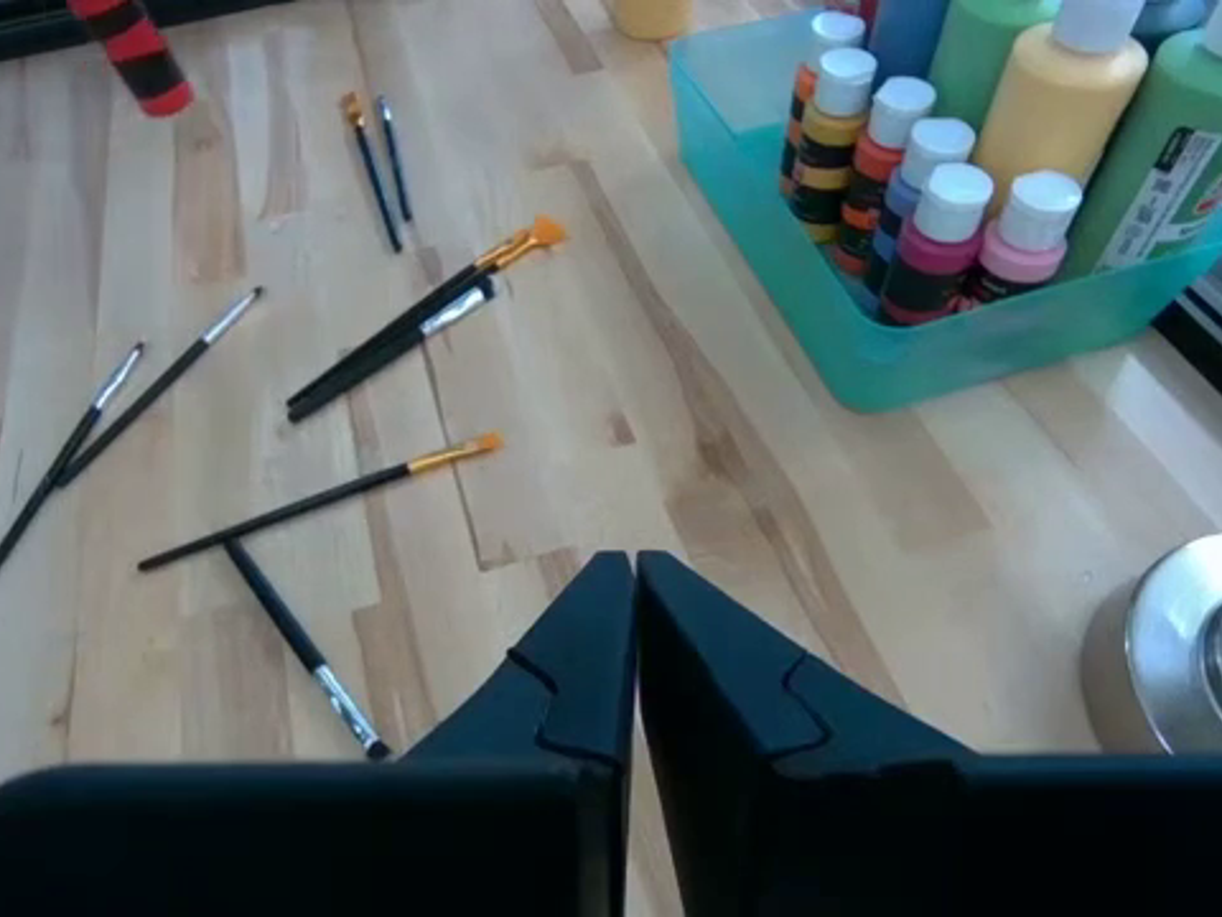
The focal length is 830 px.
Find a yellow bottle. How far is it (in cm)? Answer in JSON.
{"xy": [1075, 64], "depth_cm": 31.6}
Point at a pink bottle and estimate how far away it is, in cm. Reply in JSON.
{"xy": [940, 240], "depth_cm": 34.7}
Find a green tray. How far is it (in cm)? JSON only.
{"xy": [884, 365], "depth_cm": 35.9}
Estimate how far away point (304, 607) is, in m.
0.353
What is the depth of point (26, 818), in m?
0.033
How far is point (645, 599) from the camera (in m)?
0.092
